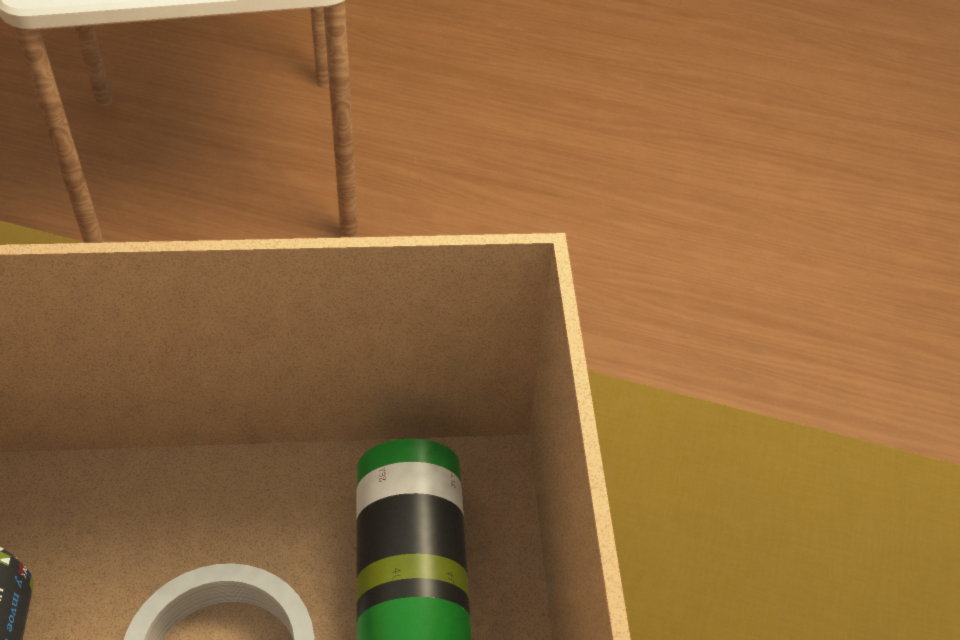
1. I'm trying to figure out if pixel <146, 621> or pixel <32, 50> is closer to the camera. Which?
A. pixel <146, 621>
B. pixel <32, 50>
A. pixel <146, 621>
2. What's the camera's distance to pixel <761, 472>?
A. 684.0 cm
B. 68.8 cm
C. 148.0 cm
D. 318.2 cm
B. 68.8 cm
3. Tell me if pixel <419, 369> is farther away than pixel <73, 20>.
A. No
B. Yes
A. No
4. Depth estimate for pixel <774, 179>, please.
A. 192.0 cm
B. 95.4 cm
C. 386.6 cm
A. 192.0 cm
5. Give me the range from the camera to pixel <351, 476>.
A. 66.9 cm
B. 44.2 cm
A. 66.9 cm
